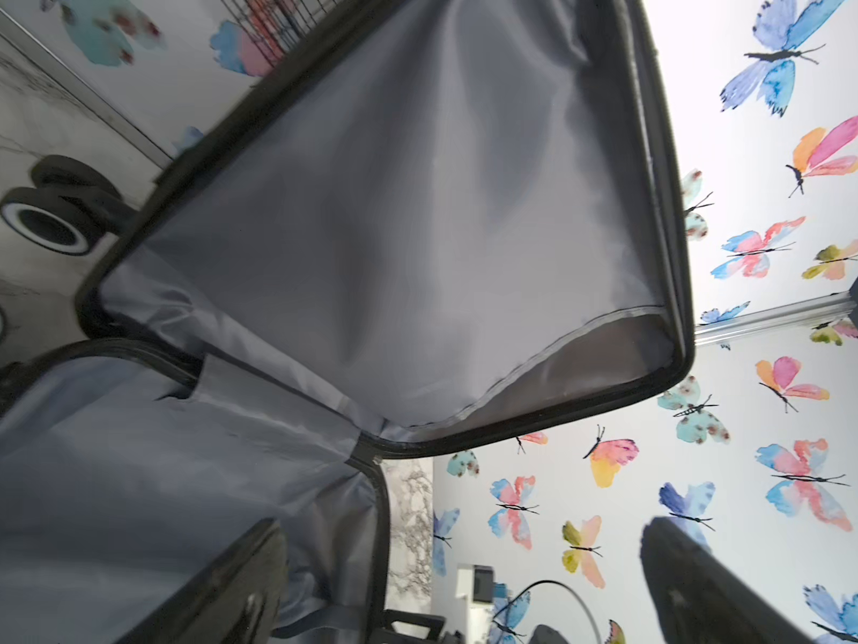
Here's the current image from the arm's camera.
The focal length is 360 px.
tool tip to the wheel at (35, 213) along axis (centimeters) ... 21
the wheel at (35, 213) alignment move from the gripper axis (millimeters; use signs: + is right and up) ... [-307, 39]
